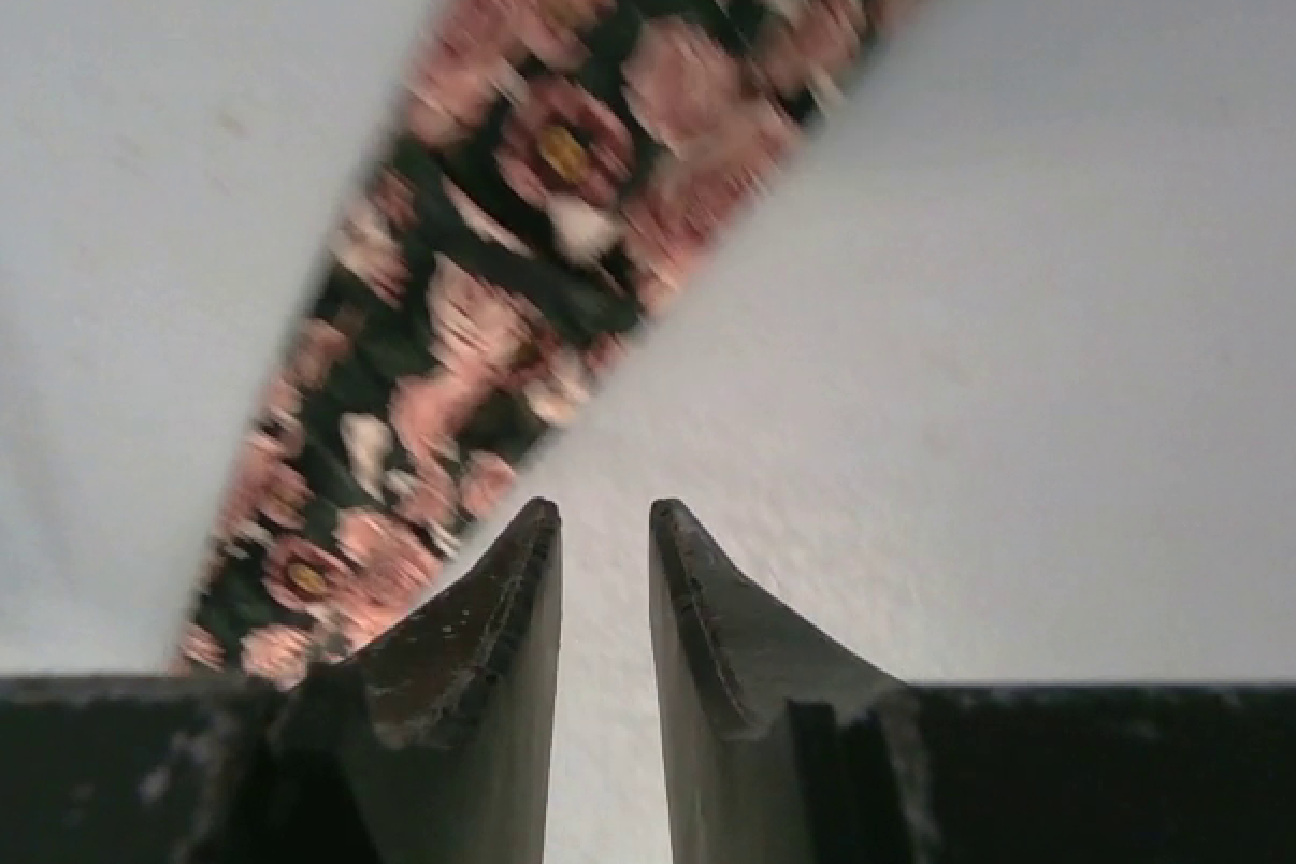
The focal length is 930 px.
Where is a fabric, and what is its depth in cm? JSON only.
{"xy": [663, 16], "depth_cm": 16.1}
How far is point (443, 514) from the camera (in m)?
0.224
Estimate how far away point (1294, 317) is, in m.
0.162
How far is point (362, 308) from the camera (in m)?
0.206
